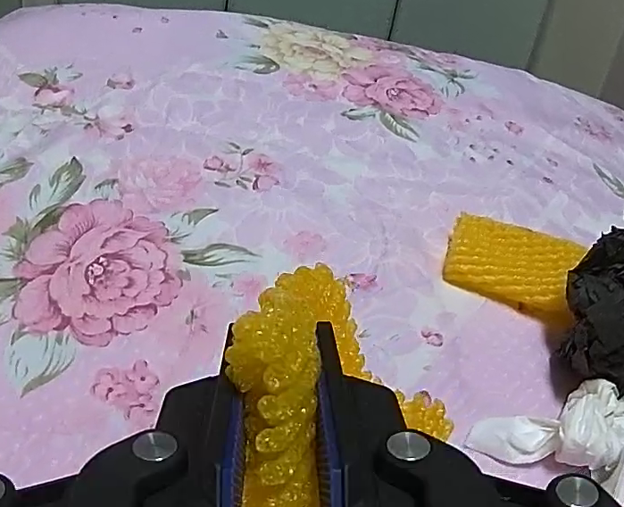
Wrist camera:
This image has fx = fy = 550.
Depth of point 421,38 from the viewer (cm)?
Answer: Roughly 115.2cm from the viewpoint.
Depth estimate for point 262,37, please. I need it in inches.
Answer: 17.0in, roughly.
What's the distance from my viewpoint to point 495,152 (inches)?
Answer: Depth: 14.7in.
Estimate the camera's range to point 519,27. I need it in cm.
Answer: The depth is 115.4cm.
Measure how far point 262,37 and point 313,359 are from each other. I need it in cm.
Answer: 38.7cm or so.
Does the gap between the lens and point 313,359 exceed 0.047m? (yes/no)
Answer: Yes.
